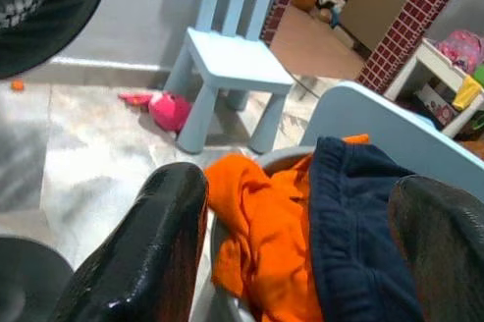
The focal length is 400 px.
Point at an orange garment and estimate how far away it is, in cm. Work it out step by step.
Position in the image: (264, 260)
Edges: (219, 285), (311, 273)
Span in pixels = √((311 − 219)² + (285 − 273)²) = 93 px
Physical span ≈ 7.0 cm
Depth = focal length × physical span ÷ span in pixels = 400 × 7.0 ÷ 93 = 30.1 cm
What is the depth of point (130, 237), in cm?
6.6
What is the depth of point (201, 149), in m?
1.283
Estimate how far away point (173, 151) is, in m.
1.242
